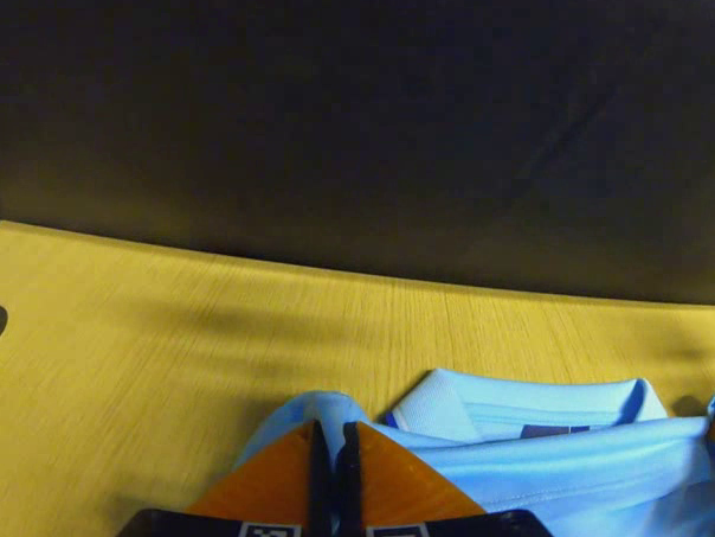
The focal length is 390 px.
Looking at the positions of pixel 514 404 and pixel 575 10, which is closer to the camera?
pixel 575 10

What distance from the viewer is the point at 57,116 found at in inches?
5.23

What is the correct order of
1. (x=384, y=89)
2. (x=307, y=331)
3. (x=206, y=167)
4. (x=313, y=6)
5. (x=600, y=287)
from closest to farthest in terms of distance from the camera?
(x=313, y=6)
(x=384, y=89)
(x=206, y=167)
(x=307, y=331)
(x=600, y=287)

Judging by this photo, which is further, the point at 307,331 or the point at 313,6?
the point at 307,331

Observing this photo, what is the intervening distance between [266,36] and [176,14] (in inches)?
1.43

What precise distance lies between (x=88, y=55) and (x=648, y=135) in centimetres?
24.3

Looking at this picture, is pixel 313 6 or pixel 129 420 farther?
pixel 129 420

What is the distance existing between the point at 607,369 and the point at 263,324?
0.217m

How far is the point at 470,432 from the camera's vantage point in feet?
0.529

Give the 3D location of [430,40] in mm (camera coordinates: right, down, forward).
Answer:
(25, -86, 104)

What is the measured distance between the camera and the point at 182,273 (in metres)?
0.231

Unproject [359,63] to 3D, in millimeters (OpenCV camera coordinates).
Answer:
(1, -80, 114)

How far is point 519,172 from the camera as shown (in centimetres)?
15.1

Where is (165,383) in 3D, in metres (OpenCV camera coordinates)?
(-0.094, 0.066, 0.162)

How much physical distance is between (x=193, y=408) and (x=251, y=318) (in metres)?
0.070

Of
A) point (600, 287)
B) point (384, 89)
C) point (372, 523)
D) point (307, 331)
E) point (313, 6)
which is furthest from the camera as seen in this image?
point (600, 287)

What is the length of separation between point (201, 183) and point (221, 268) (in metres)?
0.079

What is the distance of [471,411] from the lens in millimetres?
170

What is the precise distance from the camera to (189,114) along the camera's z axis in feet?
0.449

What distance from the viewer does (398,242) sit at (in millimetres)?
209

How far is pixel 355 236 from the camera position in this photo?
0.208 m

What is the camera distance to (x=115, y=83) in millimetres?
119

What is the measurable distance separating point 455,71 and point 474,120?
0.024 m
